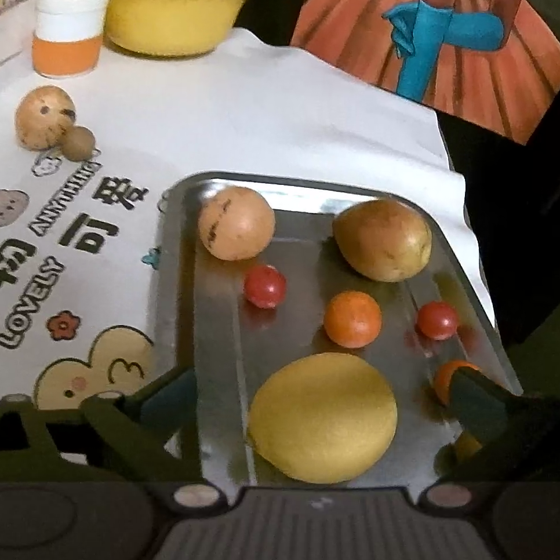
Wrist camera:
**Scanning sideways across the image, starting from which edge, right or left, would the spotted round fruit @ (44, 118) turn up later?
(A) left
(B) right**
(B)

**Which direction would be a mistaken instruction for sliding from the cherry tomato @ (265, 286) over to the brownish pear @ (382, 240) in this image, right or left?
(A) right
(B) left**
(B)

**Turn the image a quarter turn anticlockwise: which of the big yellow pear @ (322, 418) or the spotted round fruit @ (44, 118) is then nearer the left-hand edge?
(A) the spotted round fruit
(B) the big yellow pear**
(A)

**Which way, left or right in the camera view, would the spotted round fruit @ (44, 118) need to slide to close the horizontal gap with the pinkish apple?
(A) right
(B) left**
(A)

**Sweeping across the image from its right edge, which of the brownish pear @ (382, 240) or the cherry tomato @ (265, 286) would the gripper draw level with first?
(A) the cherry tomato
(B) the brownish pear**
(B)

**If the length of the cherry tomato @ (265, 286) is found by multiplying the length of the pinkish apple by some factor, would a factor bigger than 1 be wrong?
(A) yes
(B) no**
(A)

